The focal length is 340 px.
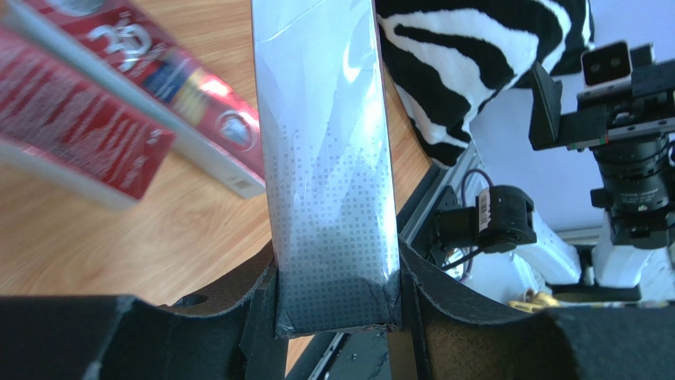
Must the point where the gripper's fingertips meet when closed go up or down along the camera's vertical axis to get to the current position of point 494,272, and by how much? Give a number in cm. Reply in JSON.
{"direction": "down", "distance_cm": 14.8}

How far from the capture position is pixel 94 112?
201 mm

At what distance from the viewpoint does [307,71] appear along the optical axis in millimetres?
104

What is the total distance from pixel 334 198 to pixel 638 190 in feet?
1.287

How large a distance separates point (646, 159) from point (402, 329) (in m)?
0.363

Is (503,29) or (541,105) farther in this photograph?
(503,29)

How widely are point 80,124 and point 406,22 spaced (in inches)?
16.75

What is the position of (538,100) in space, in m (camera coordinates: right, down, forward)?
(0.176, -0.083, 0.305)

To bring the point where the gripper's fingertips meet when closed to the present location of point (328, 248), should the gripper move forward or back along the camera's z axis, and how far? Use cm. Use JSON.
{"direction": "back", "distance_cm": 4.8}

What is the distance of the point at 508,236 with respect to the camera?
18.05 inches

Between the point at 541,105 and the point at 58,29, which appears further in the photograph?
the point at 541,105

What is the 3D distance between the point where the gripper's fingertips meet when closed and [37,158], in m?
0.171

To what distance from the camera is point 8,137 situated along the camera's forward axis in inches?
6.77

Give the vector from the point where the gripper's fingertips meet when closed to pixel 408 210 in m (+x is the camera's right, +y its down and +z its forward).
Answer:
(0.101, 0.008, 0.370)

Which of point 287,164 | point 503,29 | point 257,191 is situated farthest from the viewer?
point 503,29

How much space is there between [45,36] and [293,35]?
0.183 metres

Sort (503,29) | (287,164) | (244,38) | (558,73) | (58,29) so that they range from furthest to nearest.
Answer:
(558,73)
(503,29)
(244,38)
(58,29)
(287,164)

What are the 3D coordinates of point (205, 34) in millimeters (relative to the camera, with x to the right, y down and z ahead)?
(-127, -147, 316)

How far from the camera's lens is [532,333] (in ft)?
0.124

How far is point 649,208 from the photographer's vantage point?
0.358m

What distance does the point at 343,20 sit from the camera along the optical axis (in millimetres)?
106

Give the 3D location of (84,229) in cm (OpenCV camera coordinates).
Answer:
(-16.8, 2.3, 22.0)

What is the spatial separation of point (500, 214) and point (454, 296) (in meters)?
0.427

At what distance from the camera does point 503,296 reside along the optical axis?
0.726 meters

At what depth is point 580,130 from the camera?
320 millimetres

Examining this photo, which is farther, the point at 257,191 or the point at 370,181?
the point at 257,191

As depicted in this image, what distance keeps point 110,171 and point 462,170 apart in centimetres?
62.6
